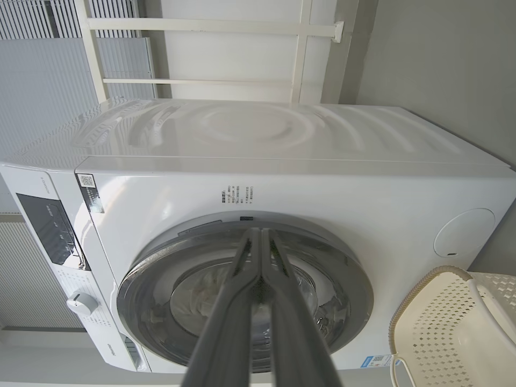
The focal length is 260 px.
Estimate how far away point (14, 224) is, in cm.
120.9
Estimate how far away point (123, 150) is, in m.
0.384
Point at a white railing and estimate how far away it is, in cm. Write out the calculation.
Pixel: (302, 28)
Endpoints: (85, 51), (305, 51)
Span in the image = 305 − 85 = 220 px
Real span ≈ 75.8 cm
Depth = focal length × real span ÷ span in the image = 260 × 75.8 ÷ 220 = 89.6 cm
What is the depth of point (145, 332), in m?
0.457
